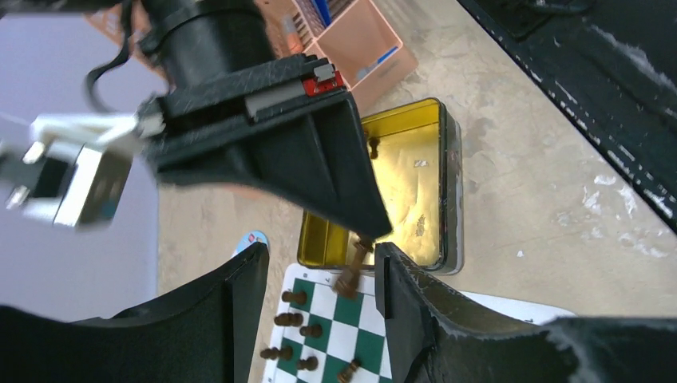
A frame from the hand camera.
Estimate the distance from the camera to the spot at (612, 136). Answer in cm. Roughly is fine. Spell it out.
twenty-eight centimetres
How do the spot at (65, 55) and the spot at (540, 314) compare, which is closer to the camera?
the spot at (540, 314)
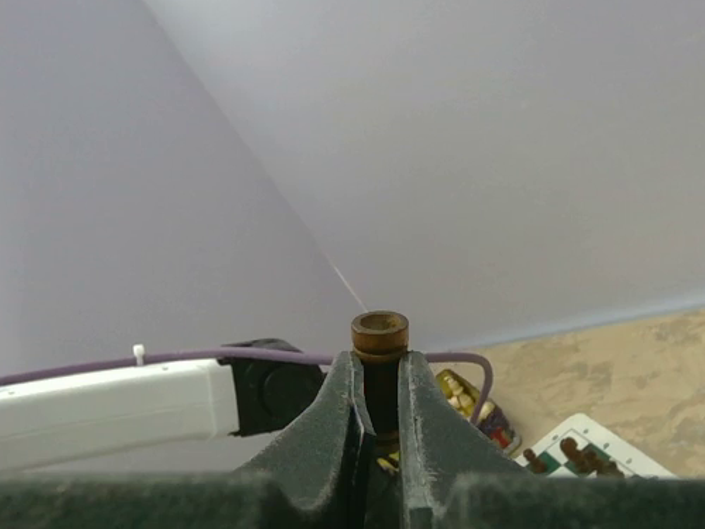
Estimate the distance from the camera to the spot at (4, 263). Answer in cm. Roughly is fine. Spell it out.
seventy-eight centimetres
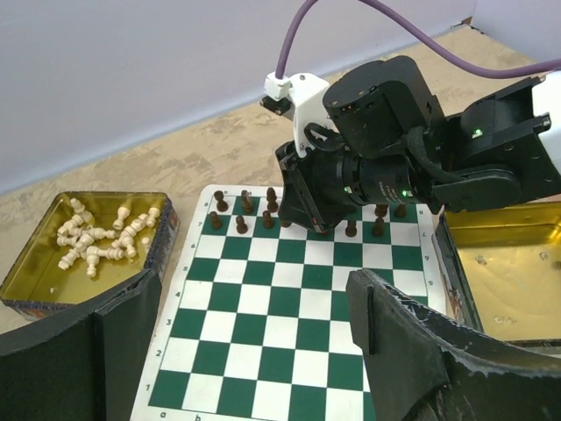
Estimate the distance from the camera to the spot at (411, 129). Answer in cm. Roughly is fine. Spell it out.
twenty-seven centimetres
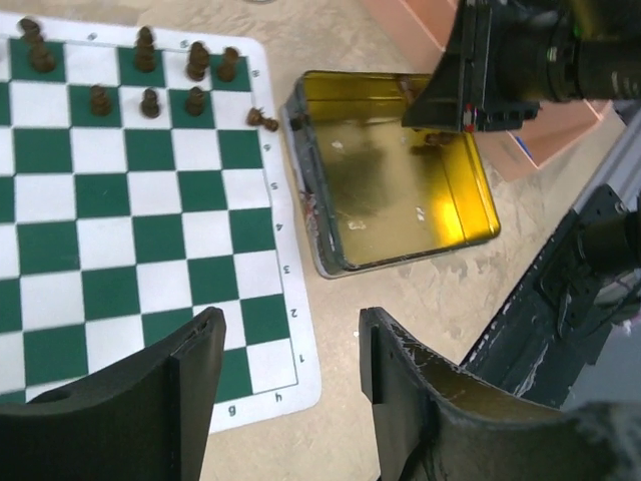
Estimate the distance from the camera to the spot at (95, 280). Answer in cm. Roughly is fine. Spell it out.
thirty-one centimetres
